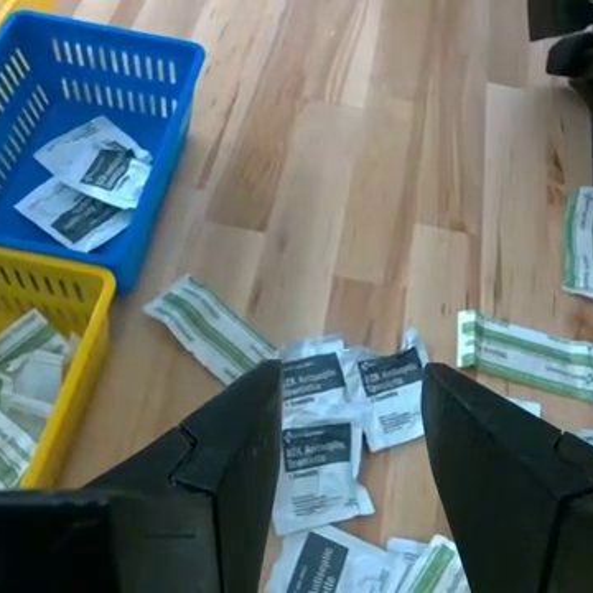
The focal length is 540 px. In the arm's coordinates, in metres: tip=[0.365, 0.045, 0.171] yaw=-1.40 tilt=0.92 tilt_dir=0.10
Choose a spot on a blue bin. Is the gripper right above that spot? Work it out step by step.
Blue bin: pixel (66, 71)
Spot straight below the gripper: (303, 529)
Gap right in the image ≈ -0.154 m
Gap up in the image ≈ 0.251 m
Image right, in the arm's axes = (cos(yaw), sin(yaw)) = (cos(-1.40), sin(-1.40)) = (0.170, -0.985)
Image up, in the arm's axes = (-sin(yaw), cos(yaw)) = (0.985, 0.170)
Move = gap right × image right + gap up × image up = -0.154 × (0.170, -0.985) + 0.251 × (0.985, 0.170) = (0.221, 0.194) m
Goal = tip + move = (0.365, 0.045) + (0.221, 0.194) = (0.586, 0.239) m
Length of the move = √(0.221² + 0.194²) = 0.294 m
Lined up (within 0.02 m)? 0.294 ≥ 0.02, so no
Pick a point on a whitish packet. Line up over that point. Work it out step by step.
Whitish packet: pixel (333, 562)
Spot straight below the gripper: (303, 529)
Gap right in the image ≈ 0.014 m
Gap up in the image ≈ -0.014 m
Image right, in the arm's axes = (cos(yaw), sin(yaw)) = (cos(-1.40), sin(-1.40)) = (0.170, -0.985)
Image up, in the arm's axes = (-sin(yaw), cos(yaw)) = (0.985, 0.170)
Move = gap right × image right + gap up × image up = 0.014 × (0.170, -0.985) + (-0.014) × (0.985, 0.170) = (-0.011, -0.016) m
Goal = tip + move = (0.365, 0.045) + (-0.011, -0.016) = (0.354, 0.029) m
Length of the move = √((-0.011)² + (-0.016)²) = 0.019 m
Already lined up (within 0.02 m)? 0.019 < 0.02, so yes
